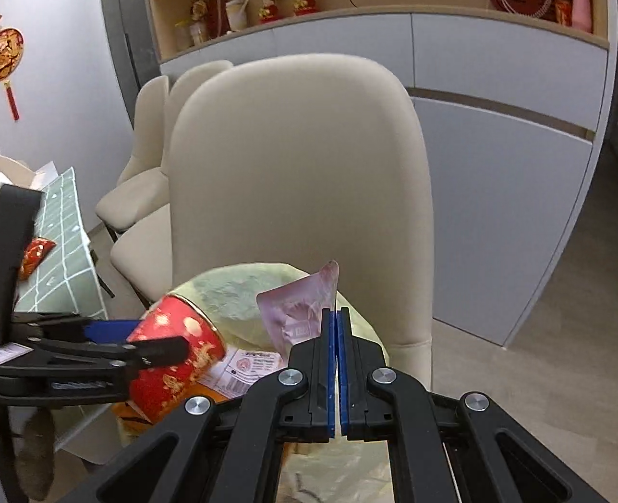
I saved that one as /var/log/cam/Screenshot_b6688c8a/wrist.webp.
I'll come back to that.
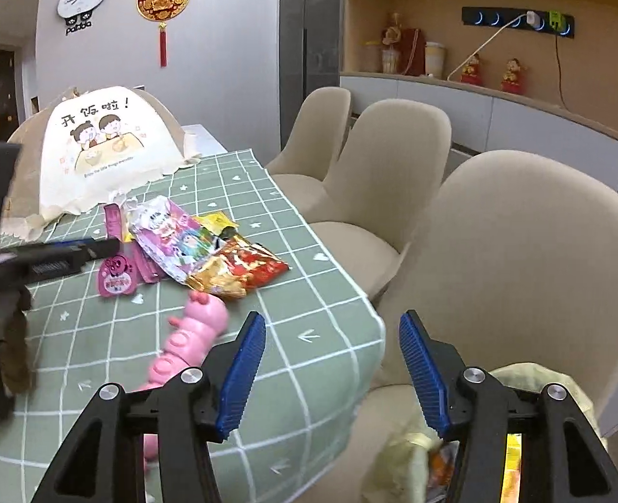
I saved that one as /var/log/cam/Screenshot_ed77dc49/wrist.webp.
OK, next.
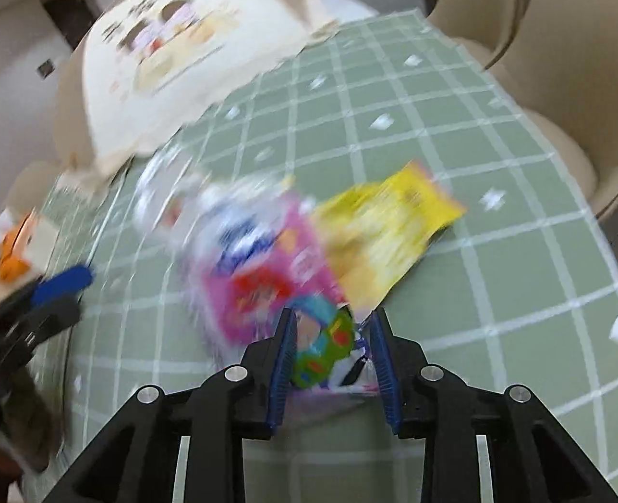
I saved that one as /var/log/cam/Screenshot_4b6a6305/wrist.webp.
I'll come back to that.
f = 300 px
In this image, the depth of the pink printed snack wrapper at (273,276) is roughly 11.7 centimetres.
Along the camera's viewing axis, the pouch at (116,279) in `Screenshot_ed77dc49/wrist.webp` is 26.0 centimetres out.
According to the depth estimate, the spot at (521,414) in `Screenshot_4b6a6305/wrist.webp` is 5.2 centimetres from the camera.
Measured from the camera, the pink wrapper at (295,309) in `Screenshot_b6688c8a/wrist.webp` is 15.9 centimetres away.
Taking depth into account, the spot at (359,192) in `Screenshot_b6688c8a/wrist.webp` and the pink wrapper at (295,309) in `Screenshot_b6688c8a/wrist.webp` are 22.5 centimetres apart.
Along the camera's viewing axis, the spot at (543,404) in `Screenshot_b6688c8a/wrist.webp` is 65.4 centimetres out.
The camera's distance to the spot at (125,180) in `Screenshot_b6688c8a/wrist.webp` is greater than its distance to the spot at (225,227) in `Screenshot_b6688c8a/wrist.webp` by 91.4 centimetres.
